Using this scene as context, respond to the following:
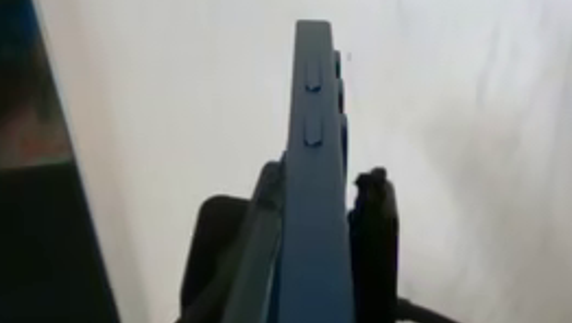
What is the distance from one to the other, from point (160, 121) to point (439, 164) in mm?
180

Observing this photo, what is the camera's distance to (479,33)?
0.399 metres

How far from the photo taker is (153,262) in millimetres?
473

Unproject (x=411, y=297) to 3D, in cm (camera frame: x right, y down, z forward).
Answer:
(9.8, 10.6, 54.1)

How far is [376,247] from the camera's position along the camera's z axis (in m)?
0.116

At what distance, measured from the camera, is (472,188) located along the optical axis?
0.476 m

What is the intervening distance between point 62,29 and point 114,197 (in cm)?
11.4

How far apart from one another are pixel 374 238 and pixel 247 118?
0.300m

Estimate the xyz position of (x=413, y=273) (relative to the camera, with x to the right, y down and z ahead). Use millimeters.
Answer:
(97, 85, 524)

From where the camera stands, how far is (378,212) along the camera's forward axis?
118 millimetres

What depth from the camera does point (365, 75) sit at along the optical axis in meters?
0.405

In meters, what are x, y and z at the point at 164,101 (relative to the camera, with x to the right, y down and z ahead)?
(-0.065, -0.032, 0.396)

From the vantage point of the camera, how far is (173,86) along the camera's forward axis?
391mm

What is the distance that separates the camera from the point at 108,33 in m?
0.366

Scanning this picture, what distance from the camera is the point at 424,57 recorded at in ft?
1.322

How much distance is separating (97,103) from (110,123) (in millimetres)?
14

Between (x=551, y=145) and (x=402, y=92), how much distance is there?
4.73 inches
